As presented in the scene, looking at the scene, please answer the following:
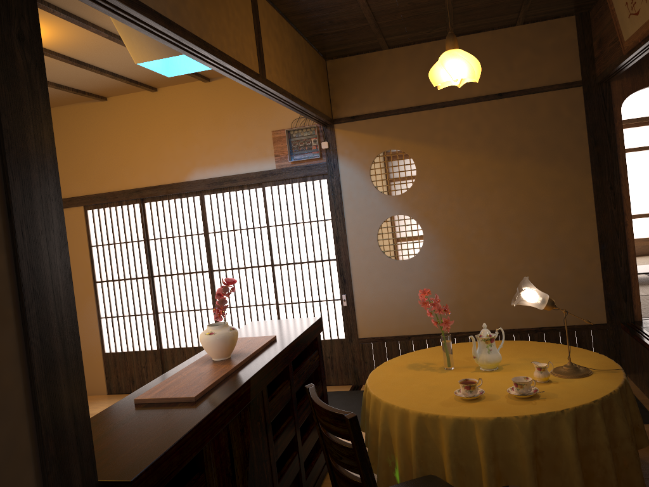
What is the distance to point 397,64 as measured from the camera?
16.5ft

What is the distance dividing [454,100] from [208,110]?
92.1 inches

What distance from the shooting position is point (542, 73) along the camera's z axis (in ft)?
15.6

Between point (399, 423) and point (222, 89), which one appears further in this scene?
point (222, 89)

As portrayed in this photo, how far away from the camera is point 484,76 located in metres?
4.87

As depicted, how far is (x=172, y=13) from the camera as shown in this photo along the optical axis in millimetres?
2311

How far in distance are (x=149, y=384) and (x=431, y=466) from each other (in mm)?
1315

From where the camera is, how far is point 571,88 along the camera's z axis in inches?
185

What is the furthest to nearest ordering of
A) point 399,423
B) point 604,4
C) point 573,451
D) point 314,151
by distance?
point 314,151 → point 604,4 → point 399,423 → point 573,451

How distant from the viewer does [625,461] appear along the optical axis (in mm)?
2504

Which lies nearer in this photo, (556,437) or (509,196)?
(556,437)

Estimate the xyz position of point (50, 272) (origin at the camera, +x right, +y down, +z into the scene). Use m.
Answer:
(-0.72, 0.12, 1.47)

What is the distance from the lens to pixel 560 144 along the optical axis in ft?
15.6

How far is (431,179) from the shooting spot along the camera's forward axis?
5022mm

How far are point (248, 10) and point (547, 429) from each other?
2664 mm

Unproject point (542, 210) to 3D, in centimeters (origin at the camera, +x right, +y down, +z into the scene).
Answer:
(187, -14, 482)

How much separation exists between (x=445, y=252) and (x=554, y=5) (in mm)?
2184

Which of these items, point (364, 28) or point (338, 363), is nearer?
point (364, 28)

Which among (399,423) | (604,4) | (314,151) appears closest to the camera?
(399,423)

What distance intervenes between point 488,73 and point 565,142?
2.85 ft

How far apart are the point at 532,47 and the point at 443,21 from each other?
880 millimetres

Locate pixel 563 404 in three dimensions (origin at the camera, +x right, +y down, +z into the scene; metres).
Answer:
(1.04, 0.77, 2.45)

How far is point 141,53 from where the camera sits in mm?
3608
